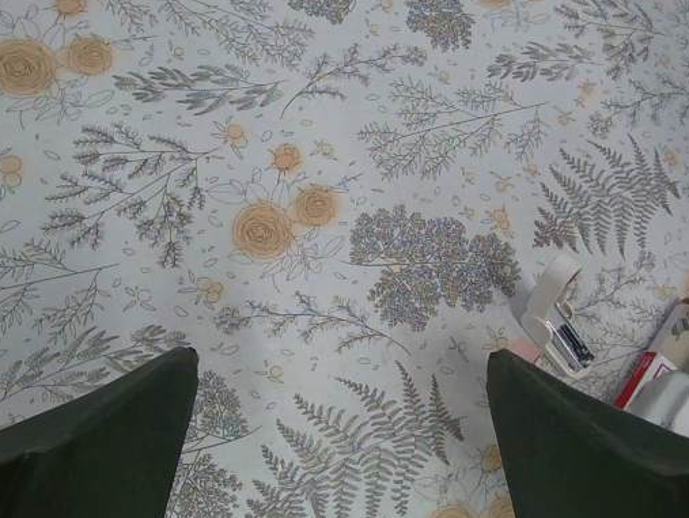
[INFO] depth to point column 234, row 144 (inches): 14
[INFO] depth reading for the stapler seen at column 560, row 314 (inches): 15
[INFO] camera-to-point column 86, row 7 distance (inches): 14
